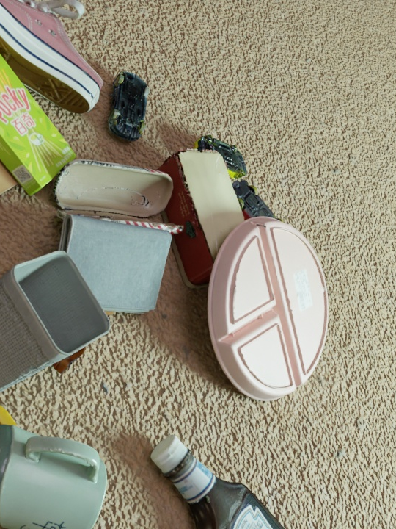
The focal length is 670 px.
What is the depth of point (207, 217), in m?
0.819
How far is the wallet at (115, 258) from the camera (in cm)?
74.5
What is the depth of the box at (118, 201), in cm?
79.1
